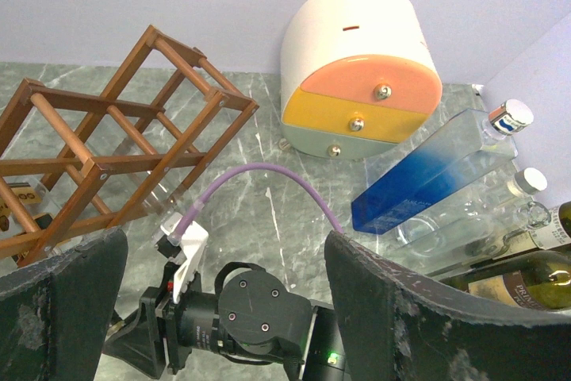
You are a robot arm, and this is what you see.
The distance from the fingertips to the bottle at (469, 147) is 366 millimeters.
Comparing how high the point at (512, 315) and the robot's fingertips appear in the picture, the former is lower.
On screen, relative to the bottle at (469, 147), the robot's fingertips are lower.
